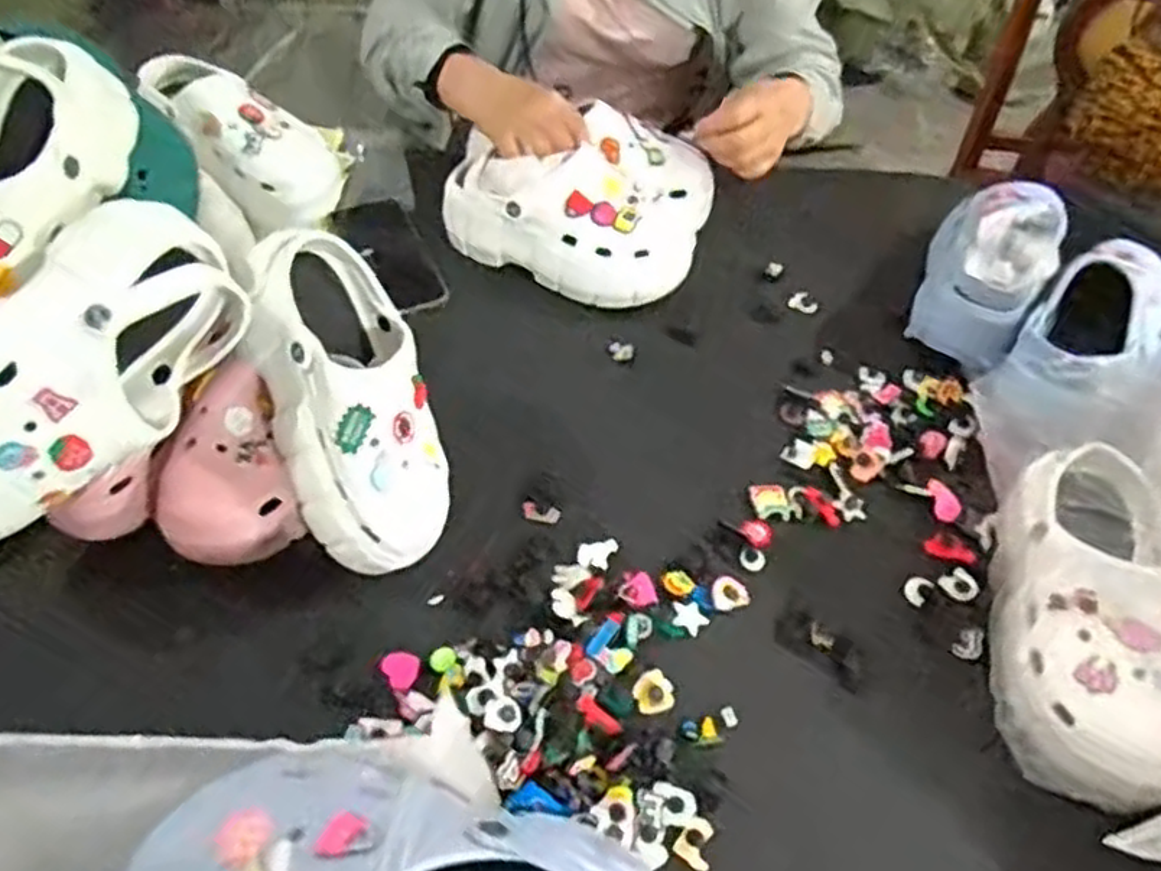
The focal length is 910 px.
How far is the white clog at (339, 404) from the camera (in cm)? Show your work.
Edges: (282, 230), (411, 565)
Physical span ≈ 25.9 cm
Span in pixels = √((411 - 282)² + (565 - 230)²) = 359 px
Depth = focal length · physical span / span in pixels = 910 · 25.9 / 359 = 65.7 cm
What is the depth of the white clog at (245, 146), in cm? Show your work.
Edges: (177, 53), (318, 228)
Physical span ≈ 22.4 cm
Span in pixels = √((318 - 177)² + (228 - 53)²) = 225 px
Depth = focal length · physical span / span in pixels = 910 · 22.4 / 225 = 90.6 cm
